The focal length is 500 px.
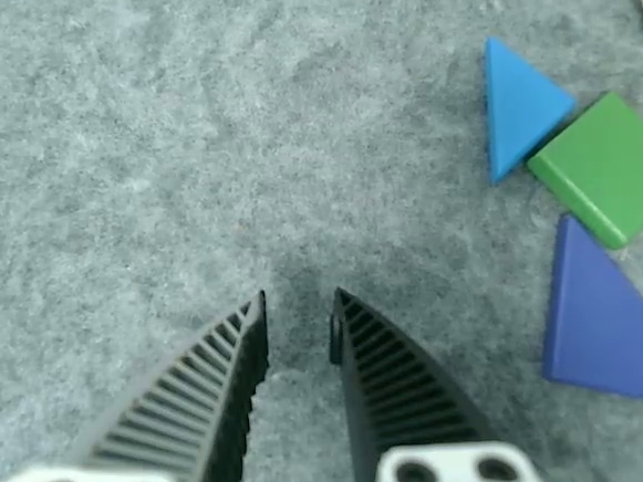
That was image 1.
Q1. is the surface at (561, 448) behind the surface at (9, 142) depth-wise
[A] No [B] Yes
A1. [A]

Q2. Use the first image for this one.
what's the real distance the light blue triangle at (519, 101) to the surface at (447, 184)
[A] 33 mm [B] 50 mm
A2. [A]

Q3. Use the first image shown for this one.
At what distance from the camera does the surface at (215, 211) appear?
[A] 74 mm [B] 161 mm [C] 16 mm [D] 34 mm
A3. [B]

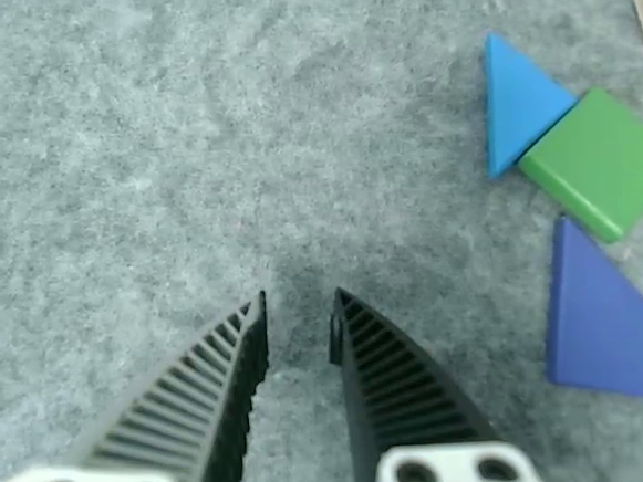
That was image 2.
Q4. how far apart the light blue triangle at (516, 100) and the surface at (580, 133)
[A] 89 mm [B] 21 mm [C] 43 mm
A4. [B]

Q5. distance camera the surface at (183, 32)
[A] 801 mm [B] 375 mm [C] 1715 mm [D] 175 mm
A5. [D]

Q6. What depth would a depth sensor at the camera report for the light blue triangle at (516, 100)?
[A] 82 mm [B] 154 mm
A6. [B]

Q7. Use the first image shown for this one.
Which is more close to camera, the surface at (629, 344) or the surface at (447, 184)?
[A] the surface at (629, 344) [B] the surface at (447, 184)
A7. [A]

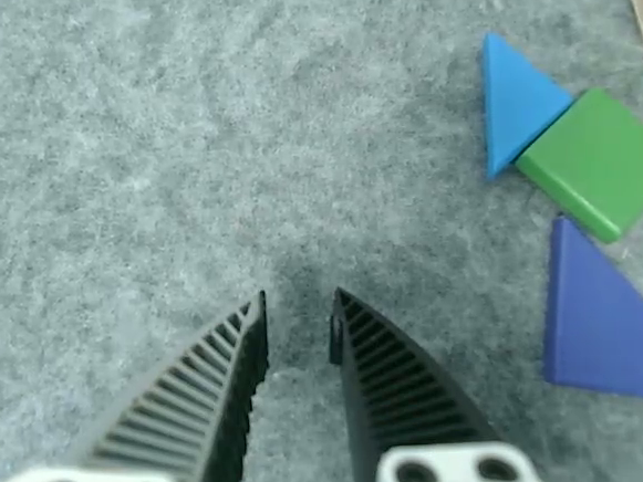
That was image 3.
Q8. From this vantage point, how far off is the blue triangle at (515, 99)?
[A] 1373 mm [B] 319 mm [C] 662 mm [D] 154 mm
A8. [D]

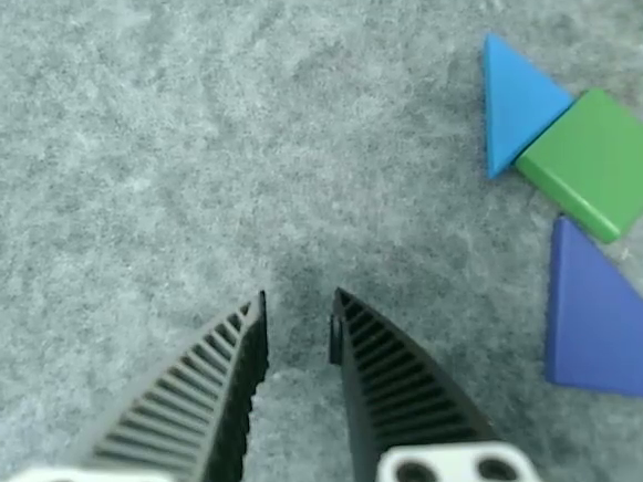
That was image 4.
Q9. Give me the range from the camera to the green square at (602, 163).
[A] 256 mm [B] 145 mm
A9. [B]

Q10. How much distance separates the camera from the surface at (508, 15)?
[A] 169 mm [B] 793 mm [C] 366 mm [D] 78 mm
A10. [A]

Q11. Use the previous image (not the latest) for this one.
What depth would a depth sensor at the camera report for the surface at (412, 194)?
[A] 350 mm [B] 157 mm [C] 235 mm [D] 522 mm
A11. [B]

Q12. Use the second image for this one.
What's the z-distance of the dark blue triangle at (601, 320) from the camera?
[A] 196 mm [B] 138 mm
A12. [B]

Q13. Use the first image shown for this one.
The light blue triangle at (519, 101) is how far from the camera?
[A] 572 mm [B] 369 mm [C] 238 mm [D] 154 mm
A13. [D]

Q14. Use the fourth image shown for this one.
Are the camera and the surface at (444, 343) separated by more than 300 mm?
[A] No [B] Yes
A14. [A]

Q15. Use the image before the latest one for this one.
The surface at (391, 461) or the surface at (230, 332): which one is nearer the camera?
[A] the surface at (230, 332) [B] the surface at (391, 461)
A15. [B]

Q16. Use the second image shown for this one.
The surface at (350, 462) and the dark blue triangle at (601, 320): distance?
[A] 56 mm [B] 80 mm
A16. [B]

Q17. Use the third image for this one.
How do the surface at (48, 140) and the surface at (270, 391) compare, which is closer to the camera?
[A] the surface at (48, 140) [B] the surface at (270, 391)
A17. [B]

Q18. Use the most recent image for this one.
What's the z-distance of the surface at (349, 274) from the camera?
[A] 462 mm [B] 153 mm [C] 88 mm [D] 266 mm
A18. [B]

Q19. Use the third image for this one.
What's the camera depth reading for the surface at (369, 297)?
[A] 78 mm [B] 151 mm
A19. [B]

